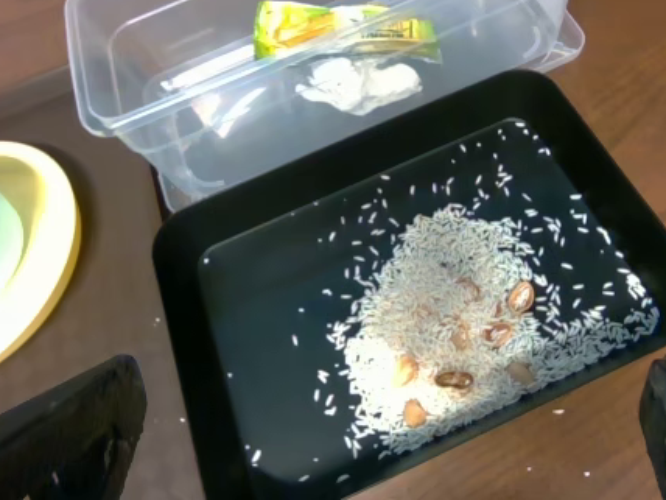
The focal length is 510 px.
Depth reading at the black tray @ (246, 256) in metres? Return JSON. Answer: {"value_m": 0.330}
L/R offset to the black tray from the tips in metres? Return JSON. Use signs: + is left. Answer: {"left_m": 0.092}
